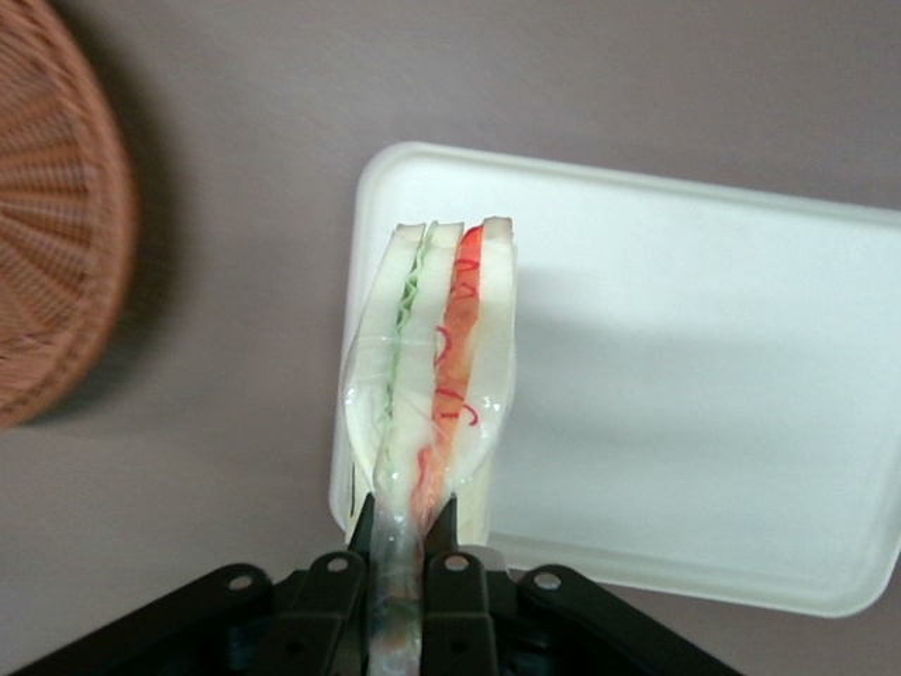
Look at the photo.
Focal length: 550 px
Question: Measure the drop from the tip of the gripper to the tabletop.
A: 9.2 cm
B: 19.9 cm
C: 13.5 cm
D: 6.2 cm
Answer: B

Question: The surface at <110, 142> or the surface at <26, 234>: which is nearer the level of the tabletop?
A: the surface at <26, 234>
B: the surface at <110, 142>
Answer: A

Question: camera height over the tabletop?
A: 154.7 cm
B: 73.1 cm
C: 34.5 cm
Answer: C

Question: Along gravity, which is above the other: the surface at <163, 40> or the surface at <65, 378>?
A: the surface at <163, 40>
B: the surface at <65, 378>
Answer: B

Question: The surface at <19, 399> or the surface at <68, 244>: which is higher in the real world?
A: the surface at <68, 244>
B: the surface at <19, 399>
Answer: B

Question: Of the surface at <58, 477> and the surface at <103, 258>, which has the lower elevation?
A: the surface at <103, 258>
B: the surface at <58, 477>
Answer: B

